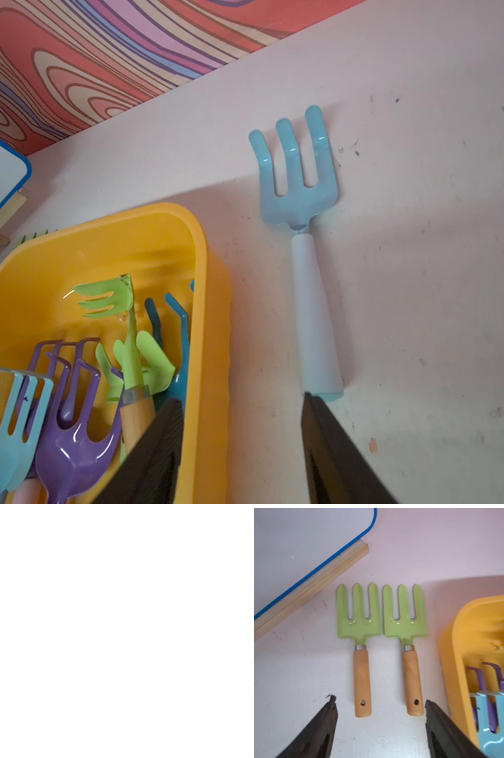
Relative to the gripper, is the storage box at [201, 305] on the left? Answer: yes
remaining end effector advance to the white-handled rake at [310, 305] (cm)? Answer: I'd say 9.1 cm.
If you want to line up with the white-handled rake at [310, 305], is it a left or a right move? Answer: Easy: right.
